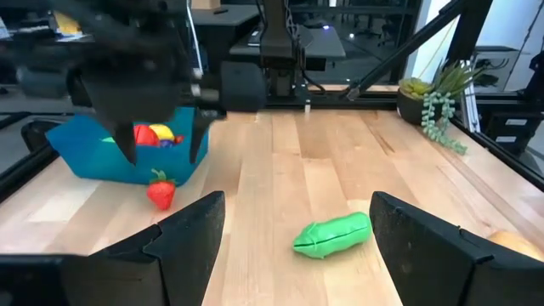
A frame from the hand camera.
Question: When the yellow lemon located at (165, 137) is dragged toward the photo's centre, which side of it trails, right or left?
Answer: left

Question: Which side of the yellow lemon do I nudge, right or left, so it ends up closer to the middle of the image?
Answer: left

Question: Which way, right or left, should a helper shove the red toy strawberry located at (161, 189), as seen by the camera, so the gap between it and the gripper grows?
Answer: left

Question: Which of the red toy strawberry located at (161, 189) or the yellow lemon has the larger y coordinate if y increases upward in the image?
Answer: the yellow lemon

